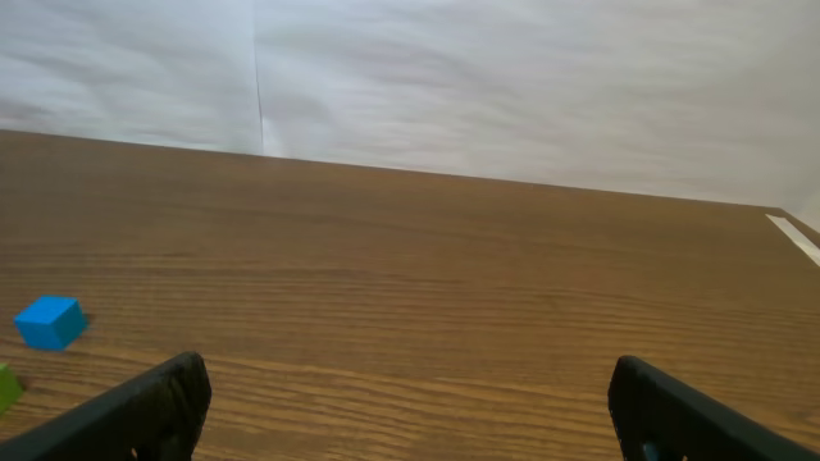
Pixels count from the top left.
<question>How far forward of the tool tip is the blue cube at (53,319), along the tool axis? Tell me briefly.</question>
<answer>Approximately 15.2 cm.</answer>
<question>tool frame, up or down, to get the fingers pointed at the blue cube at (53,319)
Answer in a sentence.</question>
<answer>Shift down.</answer>
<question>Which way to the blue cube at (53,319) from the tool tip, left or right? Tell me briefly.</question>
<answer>My answer: left.</answer>
